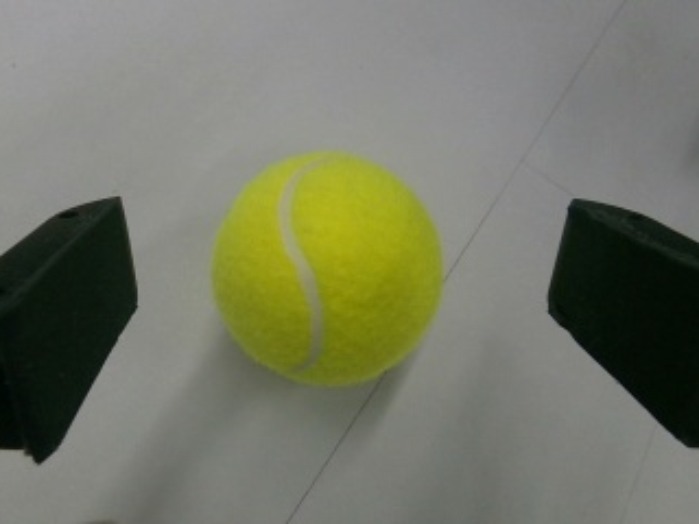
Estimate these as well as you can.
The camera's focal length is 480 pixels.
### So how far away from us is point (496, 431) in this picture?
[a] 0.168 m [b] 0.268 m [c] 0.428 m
a

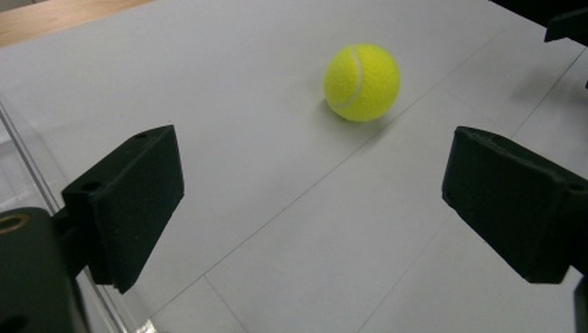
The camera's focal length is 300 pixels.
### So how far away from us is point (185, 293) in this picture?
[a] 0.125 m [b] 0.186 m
b

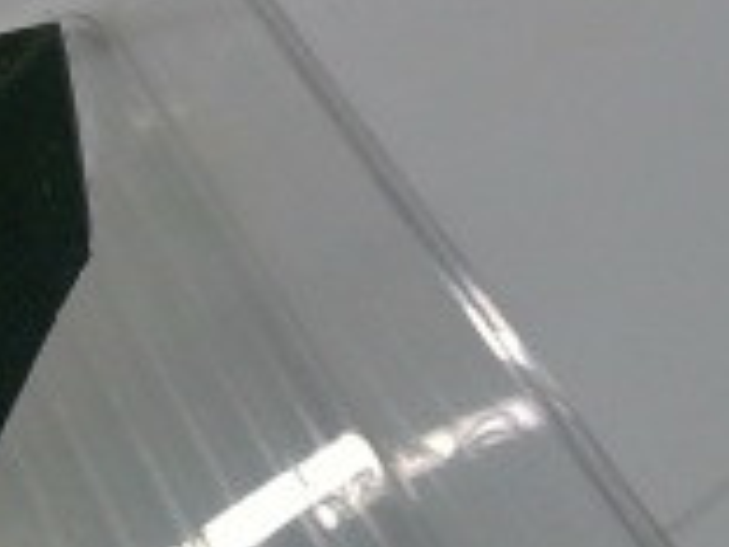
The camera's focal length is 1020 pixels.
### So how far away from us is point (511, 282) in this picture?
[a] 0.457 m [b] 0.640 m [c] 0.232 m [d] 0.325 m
c

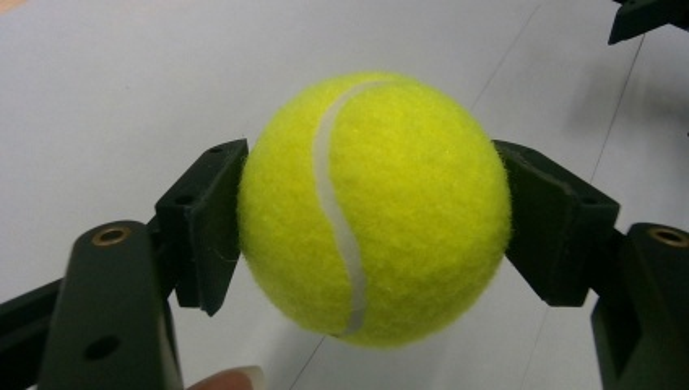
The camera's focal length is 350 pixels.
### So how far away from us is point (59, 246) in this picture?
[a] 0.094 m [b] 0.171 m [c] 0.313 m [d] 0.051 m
b

